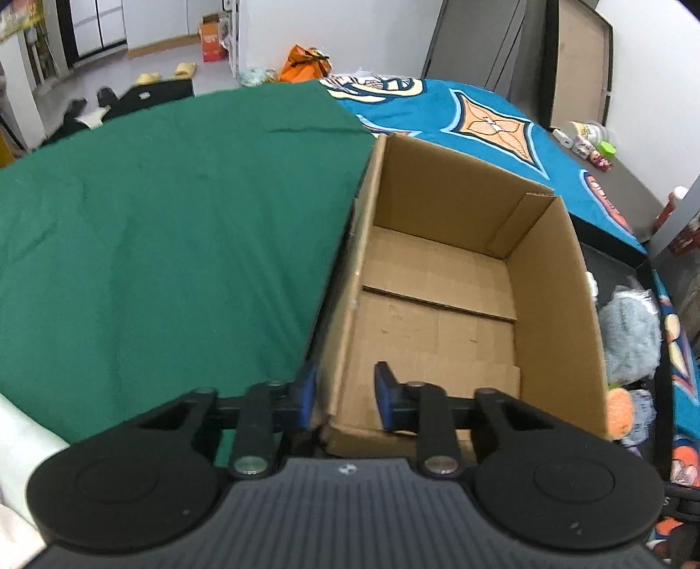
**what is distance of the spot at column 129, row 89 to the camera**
The spot at column 129, row 89 sits about 83.9 cm away.

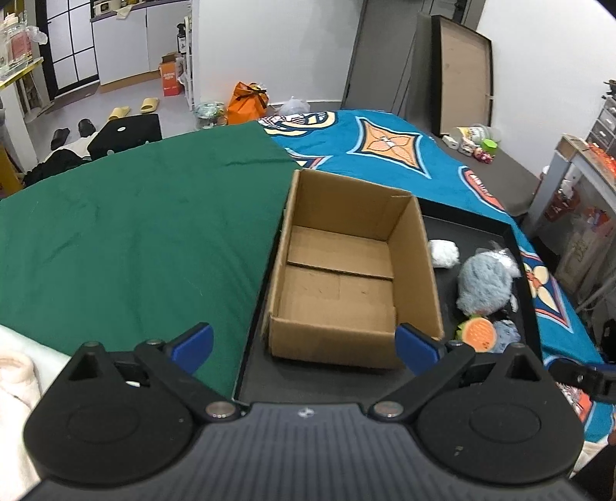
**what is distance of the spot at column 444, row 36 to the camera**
The spot at column 444, row 36 sits about 60.6 cm away.

